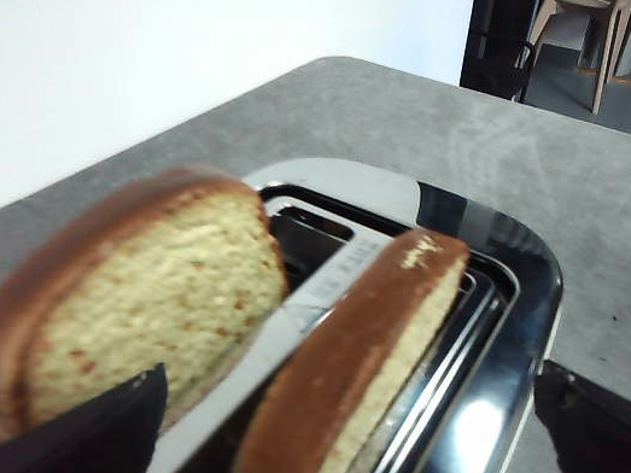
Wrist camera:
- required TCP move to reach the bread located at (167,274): left 5.7 cm, up 1.2 cm, forward 4.1 cm
